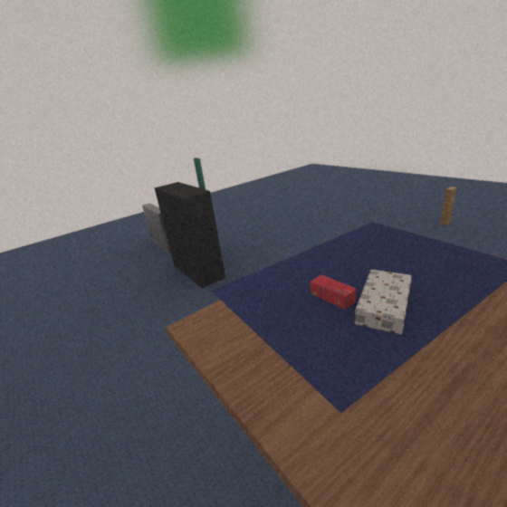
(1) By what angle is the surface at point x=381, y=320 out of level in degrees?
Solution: 89
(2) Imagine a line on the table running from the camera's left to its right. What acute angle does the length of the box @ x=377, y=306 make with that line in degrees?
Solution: 61
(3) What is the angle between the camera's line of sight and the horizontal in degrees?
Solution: 26
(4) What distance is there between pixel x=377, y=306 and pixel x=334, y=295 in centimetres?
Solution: 10
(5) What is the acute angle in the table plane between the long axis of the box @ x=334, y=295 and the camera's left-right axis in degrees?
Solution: 49
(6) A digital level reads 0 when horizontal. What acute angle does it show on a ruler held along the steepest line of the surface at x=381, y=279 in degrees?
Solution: 0
